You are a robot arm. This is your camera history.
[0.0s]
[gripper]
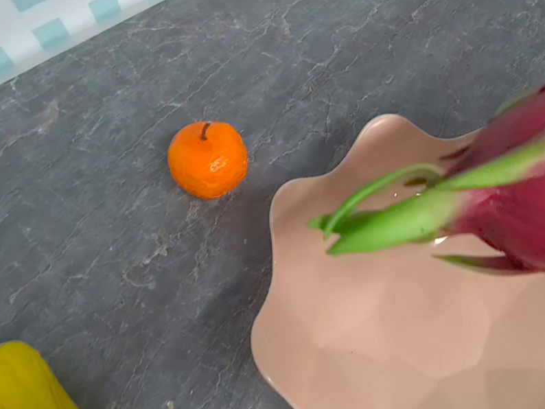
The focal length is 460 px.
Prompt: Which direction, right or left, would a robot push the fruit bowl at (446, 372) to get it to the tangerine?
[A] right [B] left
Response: [B] left

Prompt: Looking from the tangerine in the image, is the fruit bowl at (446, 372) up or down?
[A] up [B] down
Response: [B] down

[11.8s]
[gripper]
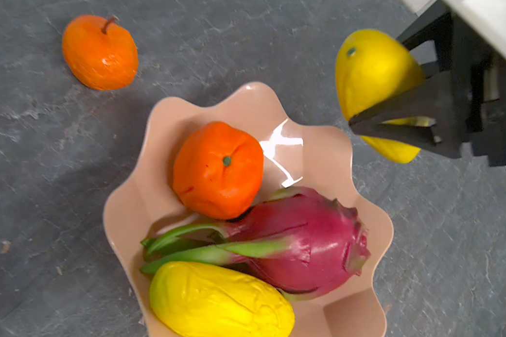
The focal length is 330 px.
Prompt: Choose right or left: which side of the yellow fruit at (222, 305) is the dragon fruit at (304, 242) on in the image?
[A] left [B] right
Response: [B] right

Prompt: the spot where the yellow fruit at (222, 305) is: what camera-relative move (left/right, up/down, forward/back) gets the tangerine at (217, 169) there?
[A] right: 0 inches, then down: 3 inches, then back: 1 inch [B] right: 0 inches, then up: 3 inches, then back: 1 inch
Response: [A] right: 0 inches, then down: 3 inches, then back: 1 inch

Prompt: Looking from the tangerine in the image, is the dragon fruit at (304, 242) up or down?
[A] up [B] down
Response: [B] down

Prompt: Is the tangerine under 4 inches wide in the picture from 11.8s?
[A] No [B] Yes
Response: [B] Yes

